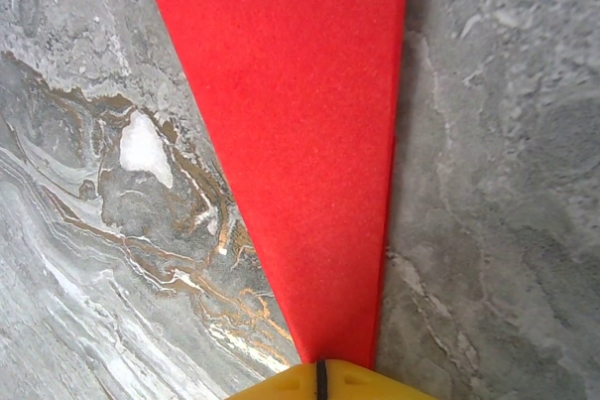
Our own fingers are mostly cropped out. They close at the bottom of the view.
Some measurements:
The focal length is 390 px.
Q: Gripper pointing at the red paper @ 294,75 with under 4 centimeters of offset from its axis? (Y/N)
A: N
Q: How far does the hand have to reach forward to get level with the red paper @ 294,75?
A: 0.6 centimeters
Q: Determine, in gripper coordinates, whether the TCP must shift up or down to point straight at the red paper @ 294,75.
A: up
